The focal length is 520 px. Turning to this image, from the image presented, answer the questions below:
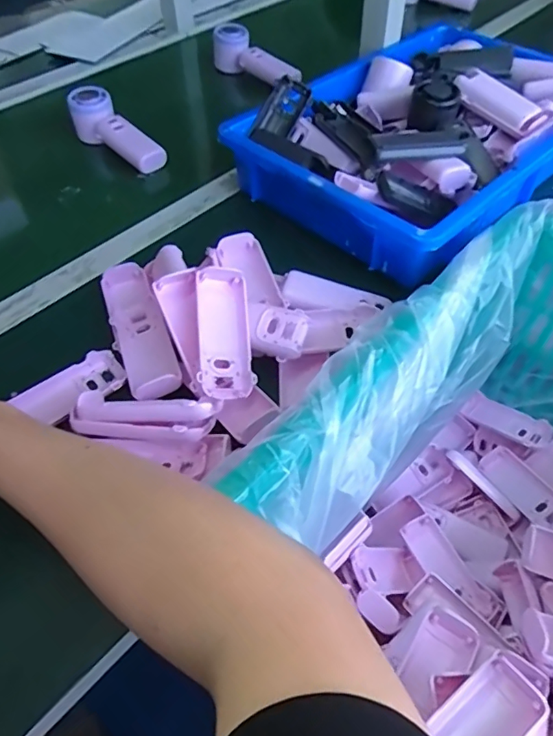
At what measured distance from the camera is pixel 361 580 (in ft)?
1.521

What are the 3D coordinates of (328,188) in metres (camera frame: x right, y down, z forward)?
(0.050, -0.173, 0.502)

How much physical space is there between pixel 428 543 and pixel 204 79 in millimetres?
980

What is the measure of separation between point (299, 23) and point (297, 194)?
4.320 feet

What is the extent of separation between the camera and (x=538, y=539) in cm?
48.3

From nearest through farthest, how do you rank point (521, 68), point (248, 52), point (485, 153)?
1. point (485, 153)
2. point (521, 68)
3. point (248, 52)

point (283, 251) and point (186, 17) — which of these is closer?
point (283, 251)

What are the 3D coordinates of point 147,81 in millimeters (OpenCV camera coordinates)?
(-237, -529, 961)

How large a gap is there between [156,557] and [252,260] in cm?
33.5

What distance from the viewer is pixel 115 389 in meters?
0.439

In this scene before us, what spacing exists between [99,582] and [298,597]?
4.14 inches

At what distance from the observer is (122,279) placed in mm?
518

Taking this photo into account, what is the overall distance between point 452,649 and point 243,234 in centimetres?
40.7

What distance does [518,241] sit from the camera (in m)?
0.482

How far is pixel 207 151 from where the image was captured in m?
1.155

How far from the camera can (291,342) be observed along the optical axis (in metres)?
0.430

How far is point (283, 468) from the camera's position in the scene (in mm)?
334

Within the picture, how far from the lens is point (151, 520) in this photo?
0.842ft

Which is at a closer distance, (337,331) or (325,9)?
(337,331)

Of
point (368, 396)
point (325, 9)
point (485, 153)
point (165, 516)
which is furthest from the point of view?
point (325, 9)

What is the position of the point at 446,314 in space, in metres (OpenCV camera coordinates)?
(0.139, -0.043, 0.424)

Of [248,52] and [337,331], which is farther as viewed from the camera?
[248,52]

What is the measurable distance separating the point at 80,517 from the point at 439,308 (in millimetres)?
306
